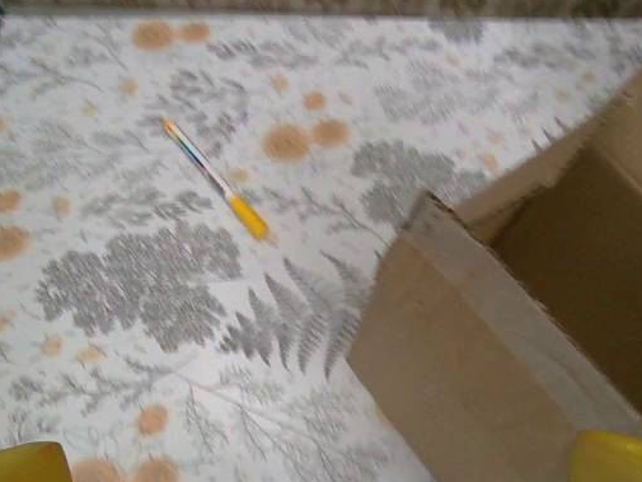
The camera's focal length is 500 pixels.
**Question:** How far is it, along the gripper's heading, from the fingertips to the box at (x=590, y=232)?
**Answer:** 185 mm

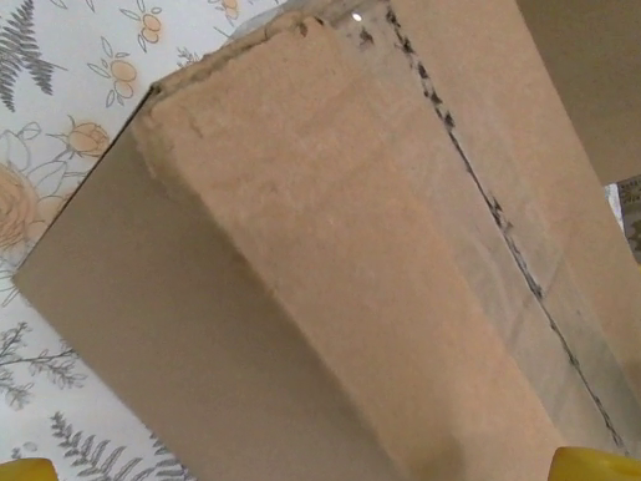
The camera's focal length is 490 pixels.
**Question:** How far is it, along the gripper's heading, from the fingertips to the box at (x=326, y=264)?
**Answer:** 13 mm

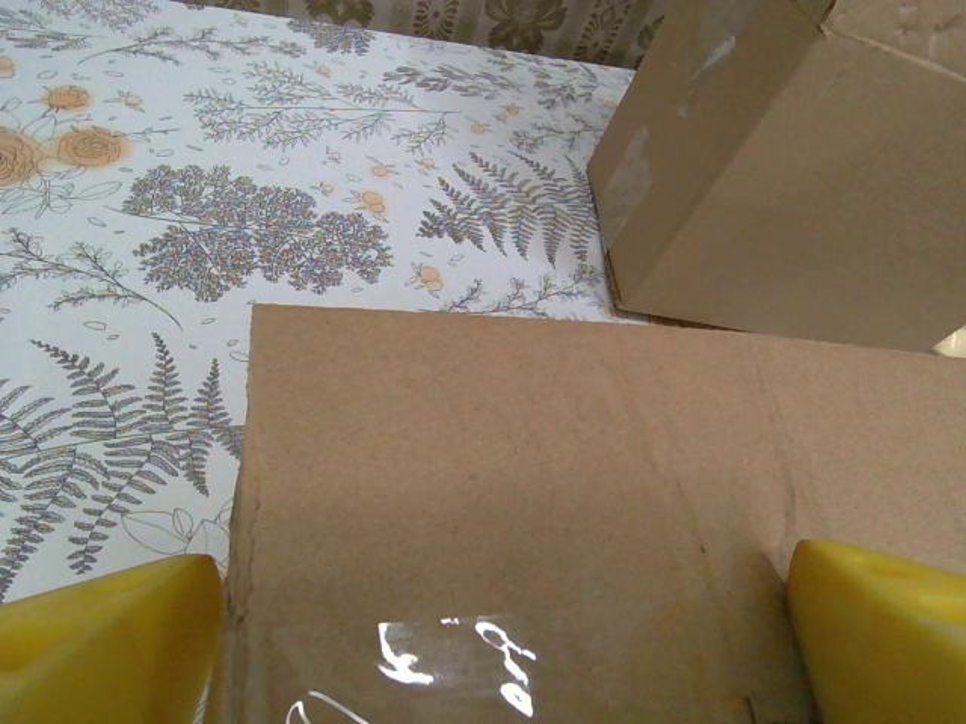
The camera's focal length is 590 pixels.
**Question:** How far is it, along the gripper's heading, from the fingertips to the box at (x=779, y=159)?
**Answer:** 201 mm

